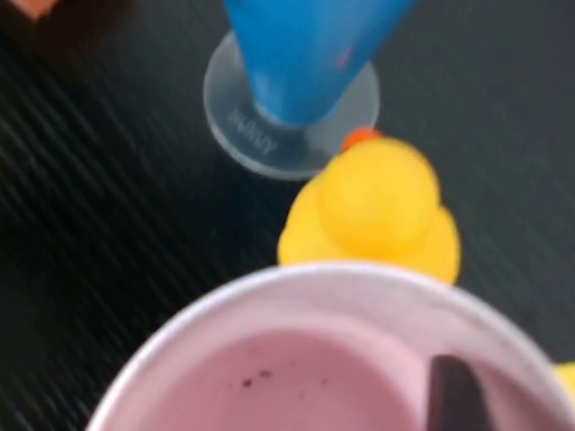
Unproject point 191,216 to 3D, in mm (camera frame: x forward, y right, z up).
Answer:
(228, -32, 0)

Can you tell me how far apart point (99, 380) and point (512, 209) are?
5.99 inches

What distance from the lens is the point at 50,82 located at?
0.771ft

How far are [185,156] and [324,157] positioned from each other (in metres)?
0.05

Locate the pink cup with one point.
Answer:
(294, 399)

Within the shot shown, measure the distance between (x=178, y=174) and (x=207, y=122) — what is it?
0.069 feet

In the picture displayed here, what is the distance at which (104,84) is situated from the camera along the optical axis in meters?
0.24

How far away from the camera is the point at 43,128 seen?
0.23 meters

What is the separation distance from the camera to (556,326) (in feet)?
0.77

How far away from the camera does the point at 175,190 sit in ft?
0.75

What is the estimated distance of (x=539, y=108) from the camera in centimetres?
25.1

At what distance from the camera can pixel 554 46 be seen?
0.26 m

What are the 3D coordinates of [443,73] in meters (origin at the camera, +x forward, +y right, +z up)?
(0.252, 0.058, 0.053)

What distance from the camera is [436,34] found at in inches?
10.05

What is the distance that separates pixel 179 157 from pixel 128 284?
0.152ft
